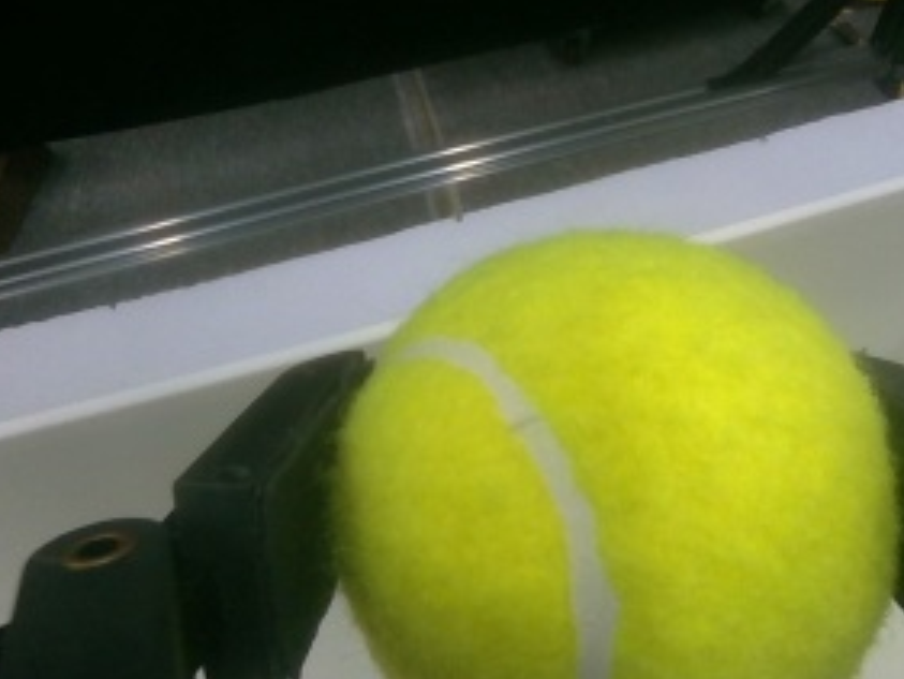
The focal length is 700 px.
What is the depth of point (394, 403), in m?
0.075
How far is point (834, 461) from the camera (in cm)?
7.0
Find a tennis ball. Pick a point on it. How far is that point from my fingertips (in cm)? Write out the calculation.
Where the fingertips would meet: pixel (591, 387), depth ≈ 11.2 cm
Tennis ball: pixel (616, 490), depth ≈ 6.4 cm
Forward = object depth − fingertip depth = 6.4 − 11.2 = -4.8 cm
Right of the fingertips ≈ -0.1 cm
Down from the fingertips ≈ 0.7 cm
Straight-line distance = √(forward² + right² + down²) = √((-4.8)² + (-0.1)² + 0.7²) = 4.9 cm
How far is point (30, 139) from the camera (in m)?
1.054
